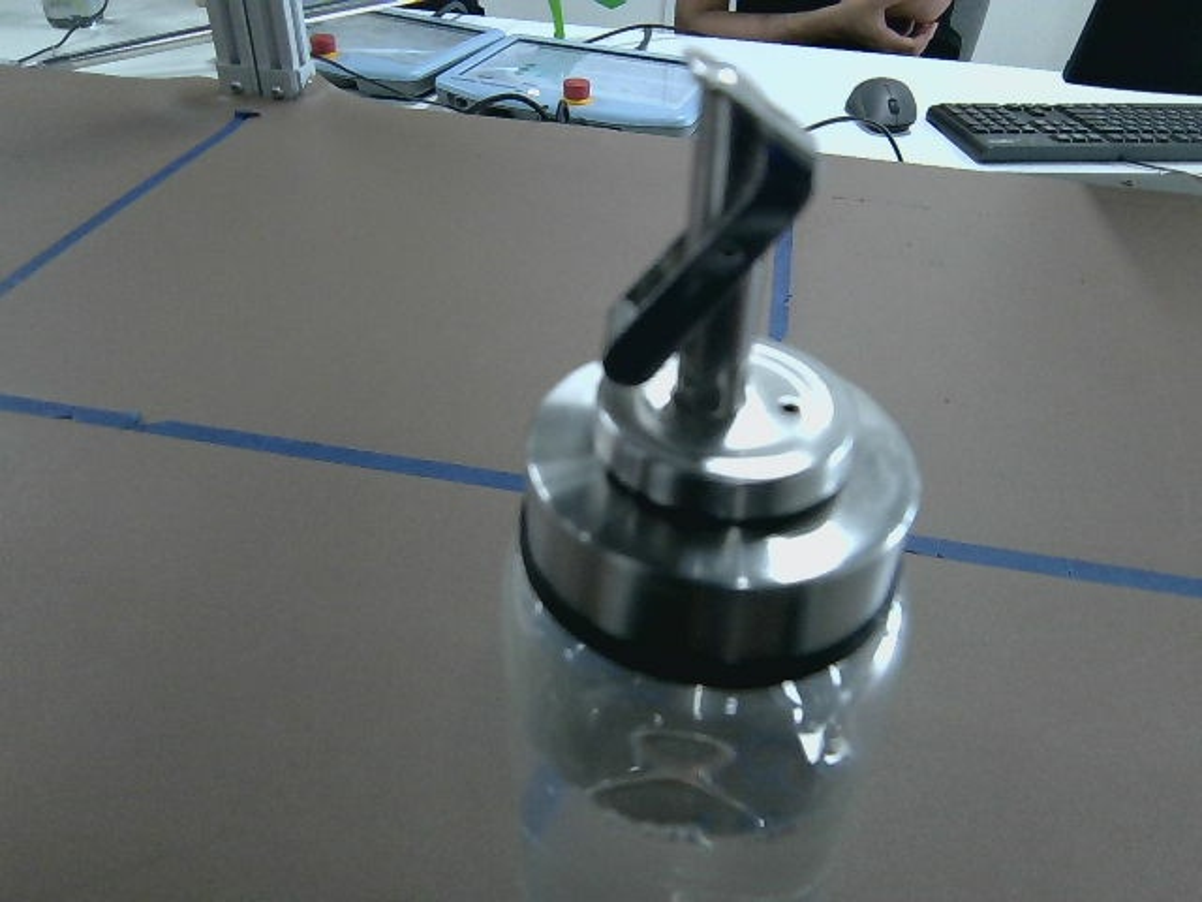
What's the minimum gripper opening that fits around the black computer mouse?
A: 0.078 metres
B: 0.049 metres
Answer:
A: 0.078 metres
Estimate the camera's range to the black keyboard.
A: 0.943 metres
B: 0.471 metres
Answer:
A: 0.943 metres
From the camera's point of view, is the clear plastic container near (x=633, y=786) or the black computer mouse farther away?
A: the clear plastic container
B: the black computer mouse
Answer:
B: the black computer mouse
